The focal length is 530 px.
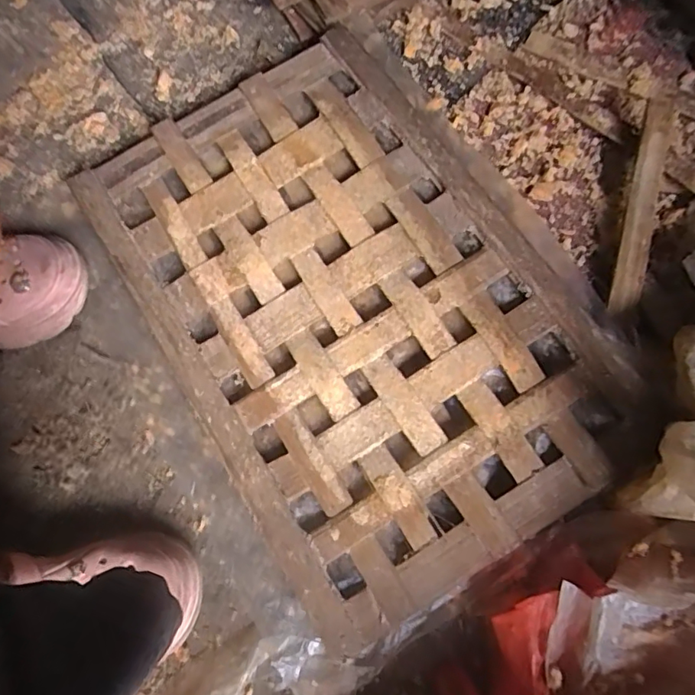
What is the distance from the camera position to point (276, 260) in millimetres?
536

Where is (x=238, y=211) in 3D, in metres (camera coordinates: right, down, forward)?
(-0.116, -0.142, 0.558)

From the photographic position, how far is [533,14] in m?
0.656

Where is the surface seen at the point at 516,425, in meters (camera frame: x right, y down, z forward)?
(0.148, 0.070, 0.471)

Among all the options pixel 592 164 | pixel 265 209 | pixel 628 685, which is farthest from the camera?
pixel 592 164

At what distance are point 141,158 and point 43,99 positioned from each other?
20.2 centimetres

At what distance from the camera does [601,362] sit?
48.6cm

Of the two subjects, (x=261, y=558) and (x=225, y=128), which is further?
(x=225, y=128)

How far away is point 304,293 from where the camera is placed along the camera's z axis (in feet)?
1.722

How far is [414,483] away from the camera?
1.514 ft

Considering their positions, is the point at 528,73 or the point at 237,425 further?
the point at 528,73

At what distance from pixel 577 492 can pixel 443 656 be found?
182 mm

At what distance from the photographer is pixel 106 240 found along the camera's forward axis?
1.790ft

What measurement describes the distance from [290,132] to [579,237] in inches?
12.95

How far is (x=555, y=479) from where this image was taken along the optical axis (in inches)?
18.07

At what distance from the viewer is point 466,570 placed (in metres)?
0.441

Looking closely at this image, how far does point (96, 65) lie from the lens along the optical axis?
2.231 feet

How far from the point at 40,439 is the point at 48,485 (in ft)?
0.151

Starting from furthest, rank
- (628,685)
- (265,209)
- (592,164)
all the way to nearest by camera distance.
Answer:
(592,164) → (265,209) → (628,685)

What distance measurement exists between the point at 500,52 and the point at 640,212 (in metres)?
0.253

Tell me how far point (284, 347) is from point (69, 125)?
40.1cm

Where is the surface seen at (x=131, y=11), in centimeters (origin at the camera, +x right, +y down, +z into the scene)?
(-28.9, -44.7, 71.2)

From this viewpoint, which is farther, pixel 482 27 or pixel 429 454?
pixel 482 27
